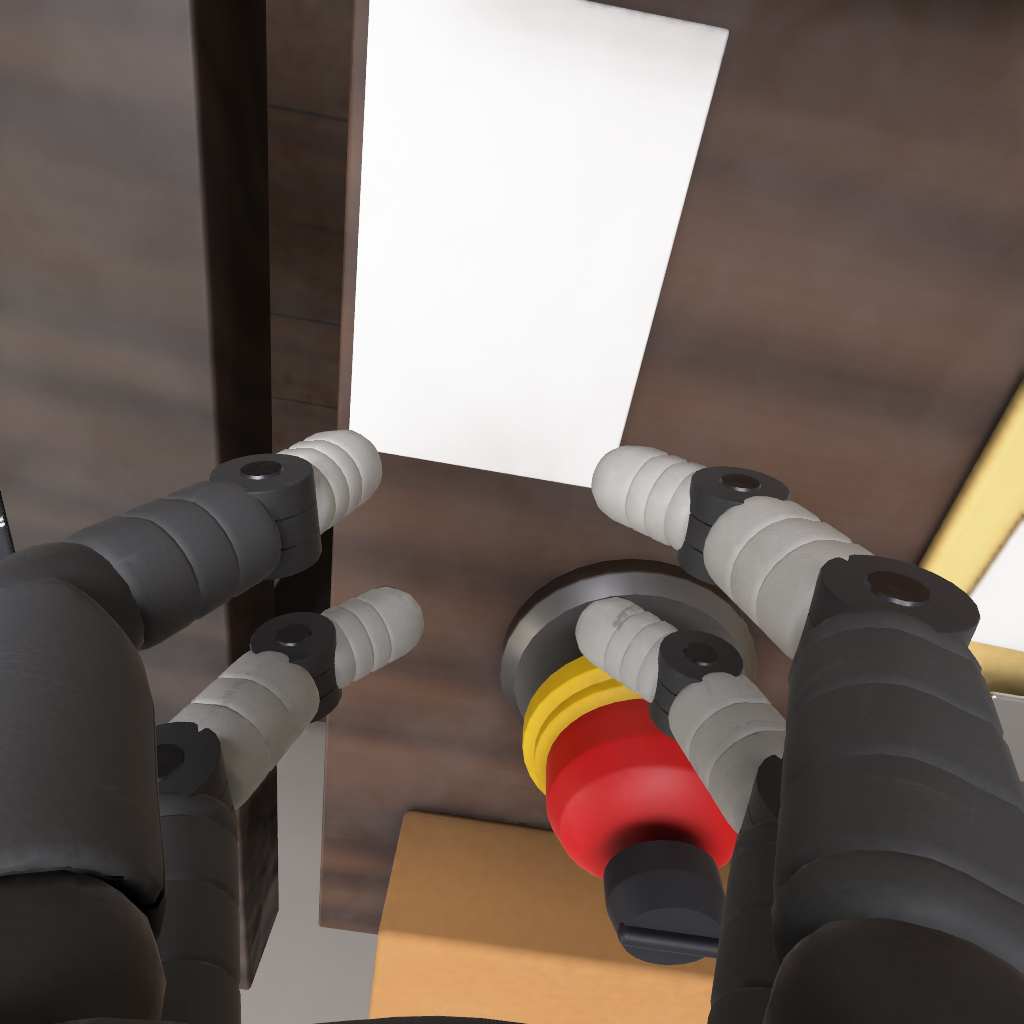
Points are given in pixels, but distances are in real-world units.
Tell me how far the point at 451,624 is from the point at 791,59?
206mm

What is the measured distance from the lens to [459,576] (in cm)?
23.8

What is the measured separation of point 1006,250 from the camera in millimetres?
178

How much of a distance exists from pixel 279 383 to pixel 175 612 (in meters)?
0.97

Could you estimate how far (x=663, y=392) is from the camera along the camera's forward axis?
20.2 centimetres

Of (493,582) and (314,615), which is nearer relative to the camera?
(314,615)

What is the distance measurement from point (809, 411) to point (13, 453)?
273 millimetres

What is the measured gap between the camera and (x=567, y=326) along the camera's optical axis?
0.19 m

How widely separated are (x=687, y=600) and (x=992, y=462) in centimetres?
10.5

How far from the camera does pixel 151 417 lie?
0.21m

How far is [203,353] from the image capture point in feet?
0.66

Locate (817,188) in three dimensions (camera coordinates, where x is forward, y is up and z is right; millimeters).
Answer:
(173, 89, 84)

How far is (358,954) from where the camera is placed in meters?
0.94

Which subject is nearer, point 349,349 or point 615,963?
point 349,349

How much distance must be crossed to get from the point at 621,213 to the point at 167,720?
276mm

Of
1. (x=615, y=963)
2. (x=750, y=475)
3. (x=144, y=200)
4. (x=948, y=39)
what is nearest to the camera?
(x=750, y=475)

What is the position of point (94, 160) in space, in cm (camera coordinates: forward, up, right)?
(17.7, 9.9, -11.8)

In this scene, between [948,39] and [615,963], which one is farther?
[615,963]

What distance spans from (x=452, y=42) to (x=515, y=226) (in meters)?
0.05

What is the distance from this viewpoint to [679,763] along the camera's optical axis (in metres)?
0.18

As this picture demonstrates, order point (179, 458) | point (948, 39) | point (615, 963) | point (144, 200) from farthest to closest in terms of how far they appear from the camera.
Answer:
point (615, 963) > point (179, 458) > point (144, 200) > point (948, 39)

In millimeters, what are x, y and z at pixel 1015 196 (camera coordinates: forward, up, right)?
(172, 86, 138)

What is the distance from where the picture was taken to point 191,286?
7.57 inches
